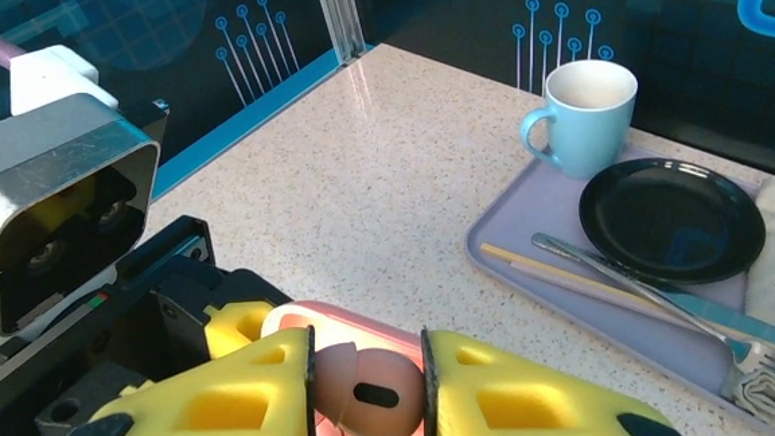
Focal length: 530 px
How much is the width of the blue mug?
0.091 m
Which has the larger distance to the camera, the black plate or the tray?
The black plate
